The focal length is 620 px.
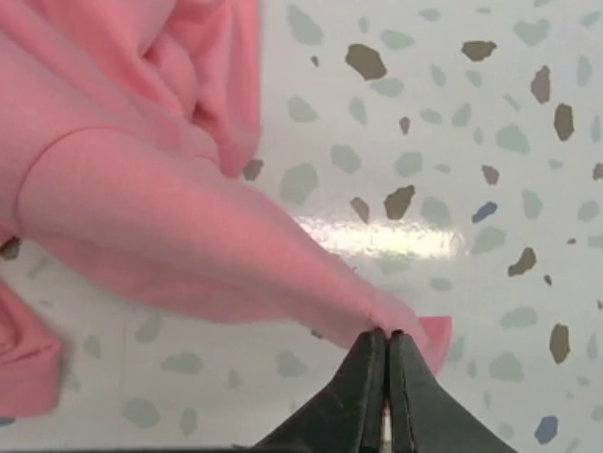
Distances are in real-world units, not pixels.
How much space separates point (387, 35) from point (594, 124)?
0.407 ft

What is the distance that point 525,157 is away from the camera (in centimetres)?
31.6

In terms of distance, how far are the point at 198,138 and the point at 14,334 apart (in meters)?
0.107

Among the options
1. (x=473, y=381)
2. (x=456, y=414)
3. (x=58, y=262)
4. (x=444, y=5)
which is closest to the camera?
(x=456, y=414)

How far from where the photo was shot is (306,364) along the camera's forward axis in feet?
0.936

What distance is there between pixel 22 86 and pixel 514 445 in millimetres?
263

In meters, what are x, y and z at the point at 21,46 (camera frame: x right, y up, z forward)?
(-0.093, 0.060, 0.227)

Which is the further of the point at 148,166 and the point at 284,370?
the point at 284,370

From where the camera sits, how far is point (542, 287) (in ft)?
1.013

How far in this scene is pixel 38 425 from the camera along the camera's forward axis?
26.6 cm

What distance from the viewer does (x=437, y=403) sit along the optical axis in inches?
3.74

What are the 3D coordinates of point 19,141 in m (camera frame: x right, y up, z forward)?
(-0.081, 0.024, 0.193)

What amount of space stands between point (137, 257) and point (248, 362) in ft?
0.220

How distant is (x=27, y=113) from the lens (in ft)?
0.637

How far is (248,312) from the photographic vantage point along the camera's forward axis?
0.921 feet

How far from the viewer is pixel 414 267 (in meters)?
0.299

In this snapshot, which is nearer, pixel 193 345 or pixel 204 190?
pixel 204 190

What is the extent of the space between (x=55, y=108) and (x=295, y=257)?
0.083 metres

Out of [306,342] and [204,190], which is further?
[306,342]

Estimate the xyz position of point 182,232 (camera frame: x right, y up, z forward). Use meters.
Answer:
(-0.035, -0.002, 0.195)

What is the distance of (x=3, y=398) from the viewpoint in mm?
260

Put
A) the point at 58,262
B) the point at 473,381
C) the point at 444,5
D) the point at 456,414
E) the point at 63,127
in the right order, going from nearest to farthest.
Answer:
the point at 456,414 → the point at 63,127 → the point at 58,262 → the point at 473,381 → the point at 444,5

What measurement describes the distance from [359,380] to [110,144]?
0.122 m
